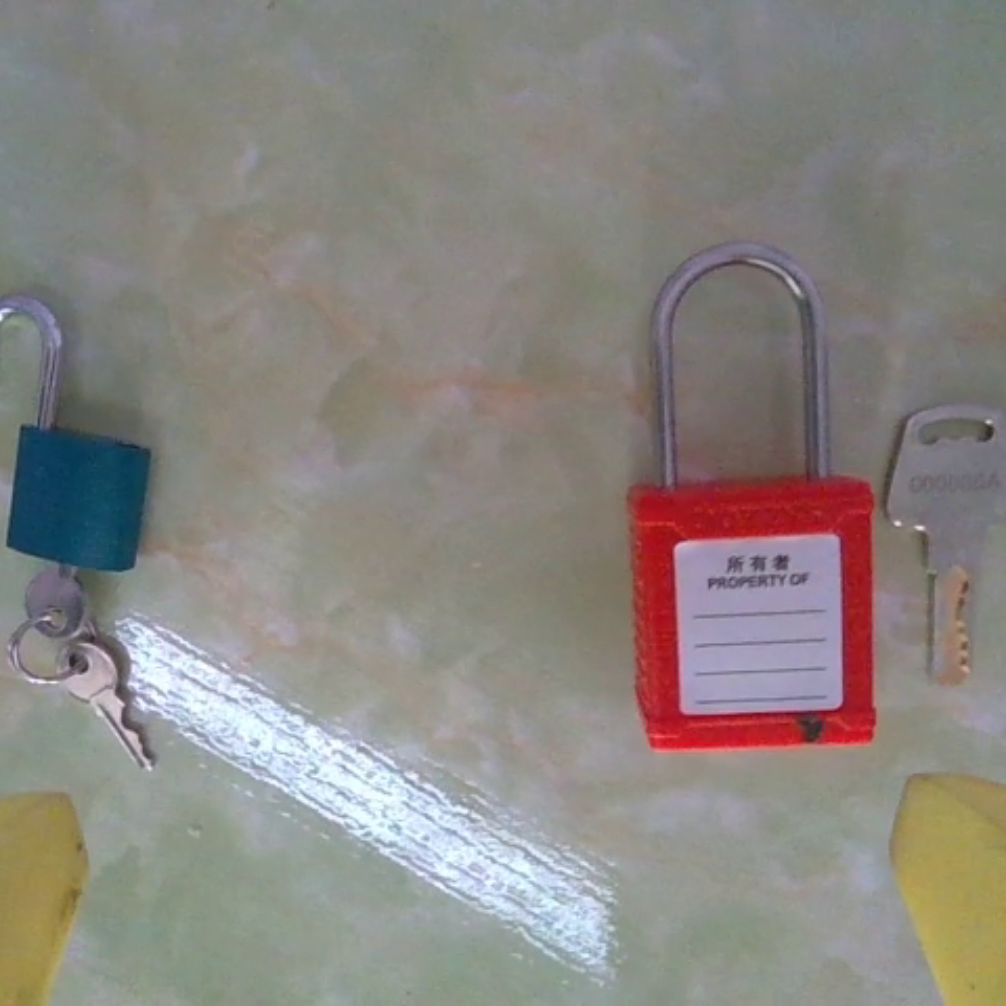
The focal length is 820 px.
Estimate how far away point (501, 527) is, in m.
0.159
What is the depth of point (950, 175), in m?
0.144
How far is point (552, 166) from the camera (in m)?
0.150
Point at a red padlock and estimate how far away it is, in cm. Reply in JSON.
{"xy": [751, 571], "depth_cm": 13.6}
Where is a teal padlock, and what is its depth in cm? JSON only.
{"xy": [80, 483], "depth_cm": 15.3}
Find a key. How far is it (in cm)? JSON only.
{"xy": [956, 483], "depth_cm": 15.0}
